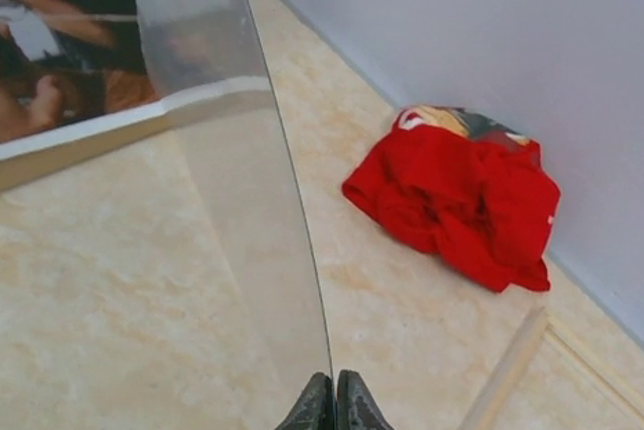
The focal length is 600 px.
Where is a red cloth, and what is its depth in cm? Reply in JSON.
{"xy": [456, 192], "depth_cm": 63.9}
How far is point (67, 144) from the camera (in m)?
0.539
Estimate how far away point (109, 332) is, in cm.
48.0
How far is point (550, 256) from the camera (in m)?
0.771
